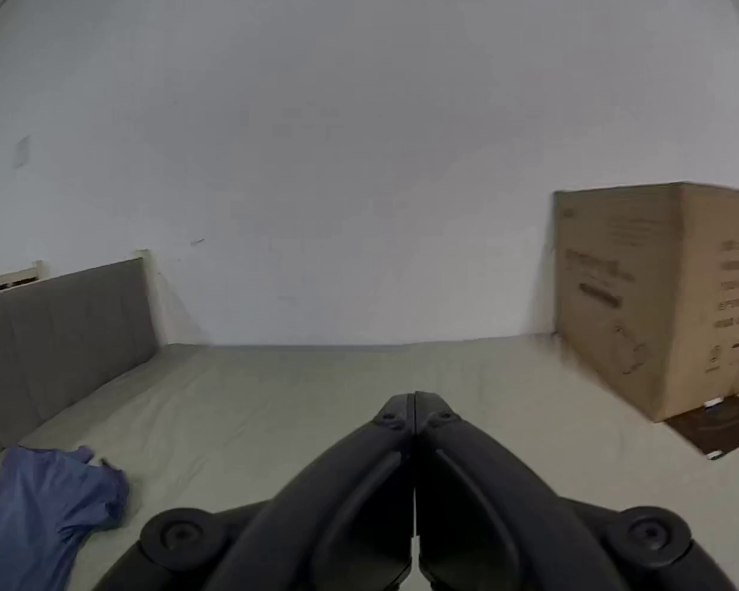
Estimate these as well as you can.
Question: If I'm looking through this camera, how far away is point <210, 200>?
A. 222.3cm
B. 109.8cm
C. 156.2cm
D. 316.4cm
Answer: B

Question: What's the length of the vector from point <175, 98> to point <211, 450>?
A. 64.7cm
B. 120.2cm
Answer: B

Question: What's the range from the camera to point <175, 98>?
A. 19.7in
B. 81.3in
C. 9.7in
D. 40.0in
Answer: D

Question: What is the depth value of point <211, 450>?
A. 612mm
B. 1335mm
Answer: A

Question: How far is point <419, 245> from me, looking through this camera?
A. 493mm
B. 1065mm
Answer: B

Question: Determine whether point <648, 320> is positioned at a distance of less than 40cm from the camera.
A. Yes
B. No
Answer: B

